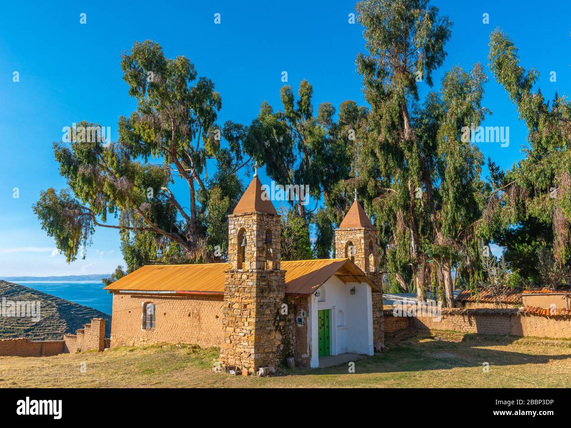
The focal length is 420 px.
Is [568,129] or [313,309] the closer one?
[313,309]

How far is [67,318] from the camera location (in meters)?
48.7

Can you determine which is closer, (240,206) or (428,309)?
(240,206)

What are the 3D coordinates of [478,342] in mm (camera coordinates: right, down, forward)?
(9653, 6422, 21229)

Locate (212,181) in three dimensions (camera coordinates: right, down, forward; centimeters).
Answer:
(-598, -267, 3468)

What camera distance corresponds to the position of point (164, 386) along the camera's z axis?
1246cm

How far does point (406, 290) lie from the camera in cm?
3545

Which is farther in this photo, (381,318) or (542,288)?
(542,288)

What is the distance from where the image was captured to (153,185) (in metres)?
33.5

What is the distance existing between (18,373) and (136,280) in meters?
8.40

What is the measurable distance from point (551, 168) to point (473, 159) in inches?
162

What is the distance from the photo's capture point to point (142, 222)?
33.5 m

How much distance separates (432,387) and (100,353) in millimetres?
16701

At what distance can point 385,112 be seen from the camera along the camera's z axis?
91.4 ft

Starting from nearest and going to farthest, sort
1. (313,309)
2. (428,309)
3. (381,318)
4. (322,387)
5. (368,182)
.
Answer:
(322,387) < (313,309) < (381,318) < (428,309) < (368,182)

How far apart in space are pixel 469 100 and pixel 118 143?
2441 centimetres

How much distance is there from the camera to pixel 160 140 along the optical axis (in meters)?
32.5

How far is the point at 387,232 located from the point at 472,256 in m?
8.45

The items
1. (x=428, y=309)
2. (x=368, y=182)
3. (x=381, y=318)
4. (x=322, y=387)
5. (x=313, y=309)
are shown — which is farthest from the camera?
(x=368, y=182)

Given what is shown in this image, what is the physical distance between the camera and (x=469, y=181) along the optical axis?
2512 centimetres

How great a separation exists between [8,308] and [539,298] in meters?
52.1

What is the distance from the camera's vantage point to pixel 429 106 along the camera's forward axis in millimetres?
28589

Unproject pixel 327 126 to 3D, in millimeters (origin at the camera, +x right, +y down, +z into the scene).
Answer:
(4117, -8634, 41786)
